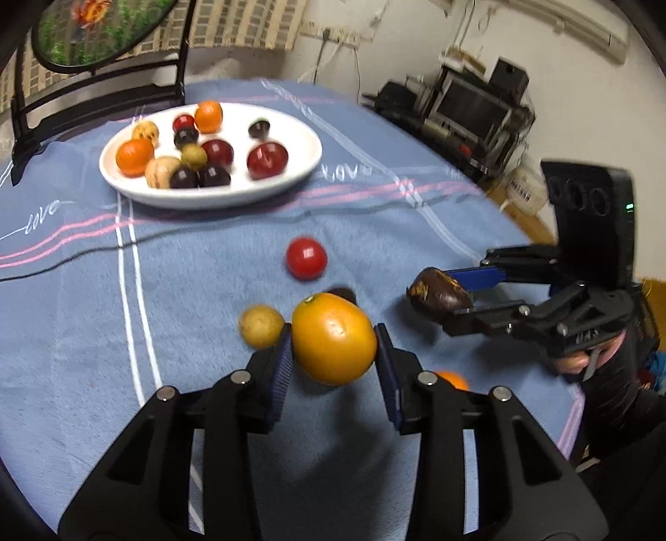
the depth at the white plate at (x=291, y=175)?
About 0.205 meters.
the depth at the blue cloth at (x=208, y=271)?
About 0.163 meters.
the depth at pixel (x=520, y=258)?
About 0.167 meters.
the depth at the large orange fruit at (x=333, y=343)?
About 0.097 meters.
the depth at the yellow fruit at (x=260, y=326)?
About 0.127 meters.
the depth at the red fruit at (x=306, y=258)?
About 0.171 meters.
